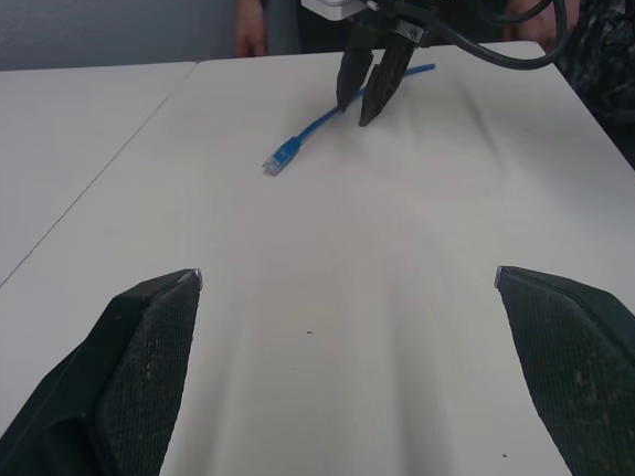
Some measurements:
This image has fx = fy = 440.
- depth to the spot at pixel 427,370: 20.2 cm
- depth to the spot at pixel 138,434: 6.7 cm
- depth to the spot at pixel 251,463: 17.7 cm
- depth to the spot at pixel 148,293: 7.9 cm
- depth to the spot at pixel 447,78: 42.9 cm
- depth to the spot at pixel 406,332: 21.9 cm
